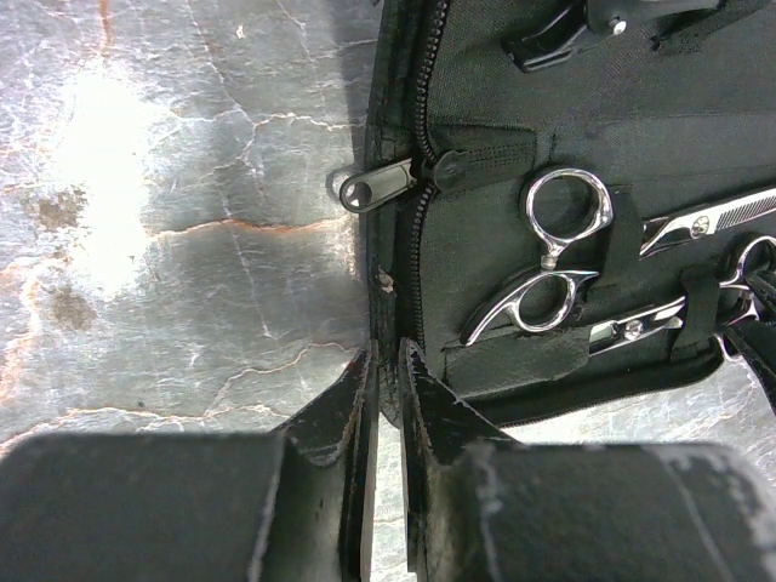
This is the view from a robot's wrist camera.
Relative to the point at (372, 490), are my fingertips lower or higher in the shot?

higher

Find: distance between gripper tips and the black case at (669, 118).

12.1cm

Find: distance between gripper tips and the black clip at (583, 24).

10.8cm

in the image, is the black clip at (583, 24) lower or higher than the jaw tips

higher

